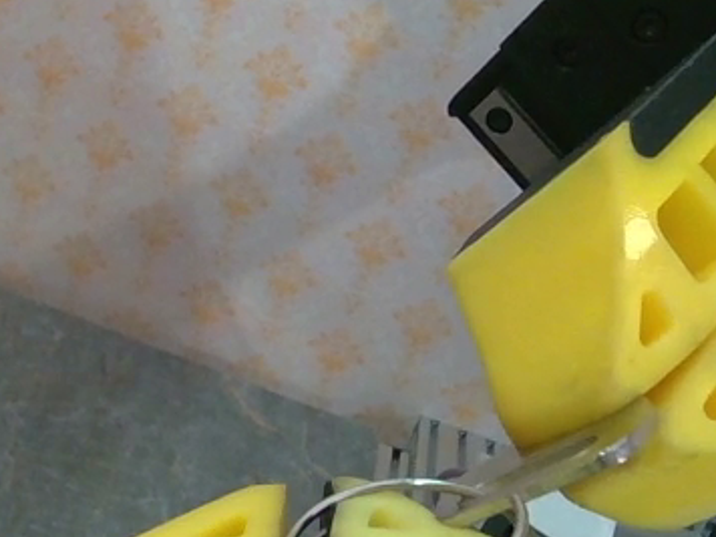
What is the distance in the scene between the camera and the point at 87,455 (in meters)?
0.606

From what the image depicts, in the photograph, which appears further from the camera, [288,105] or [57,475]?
[288,105]

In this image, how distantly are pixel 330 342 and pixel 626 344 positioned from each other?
72.6cm

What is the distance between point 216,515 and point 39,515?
0.522 meters

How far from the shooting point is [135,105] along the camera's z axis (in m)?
0.746

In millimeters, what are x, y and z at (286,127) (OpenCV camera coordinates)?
(-67, -133, 736)

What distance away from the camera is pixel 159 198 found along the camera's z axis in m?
0.777

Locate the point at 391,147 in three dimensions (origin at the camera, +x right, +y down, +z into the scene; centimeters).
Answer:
(3.0, -11.2, 73.3)

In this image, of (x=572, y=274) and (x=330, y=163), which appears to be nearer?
(x=572, y=274)

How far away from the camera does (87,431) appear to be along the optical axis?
0.629 metres

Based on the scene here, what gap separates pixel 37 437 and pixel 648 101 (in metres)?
0.597

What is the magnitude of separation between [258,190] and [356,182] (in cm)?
9.7

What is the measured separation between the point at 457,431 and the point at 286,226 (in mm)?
271

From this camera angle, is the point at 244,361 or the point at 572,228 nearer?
the point at 572,228

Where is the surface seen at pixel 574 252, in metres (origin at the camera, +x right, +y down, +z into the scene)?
(0.027, -0.002, 0.100)

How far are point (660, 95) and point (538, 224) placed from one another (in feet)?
0.077

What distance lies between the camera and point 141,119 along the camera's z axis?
0.750m

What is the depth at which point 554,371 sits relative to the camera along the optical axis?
97 mm

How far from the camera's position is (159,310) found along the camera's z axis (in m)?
0.821

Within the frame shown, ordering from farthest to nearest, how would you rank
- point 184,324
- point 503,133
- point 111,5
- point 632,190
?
point 184,324
point 111,5
point 503,133
point 632,190

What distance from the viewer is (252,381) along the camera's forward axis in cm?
83.9

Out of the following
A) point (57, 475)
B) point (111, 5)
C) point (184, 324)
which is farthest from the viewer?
point (184, 324)

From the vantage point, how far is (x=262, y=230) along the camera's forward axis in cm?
77.6
